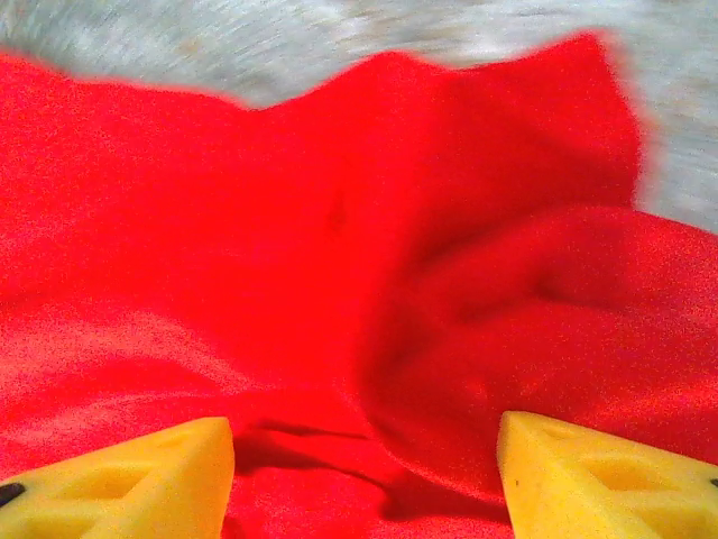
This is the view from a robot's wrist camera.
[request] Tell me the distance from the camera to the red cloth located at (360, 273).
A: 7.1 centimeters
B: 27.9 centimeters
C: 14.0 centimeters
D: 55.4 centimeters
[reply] C: 14.0 centimeters
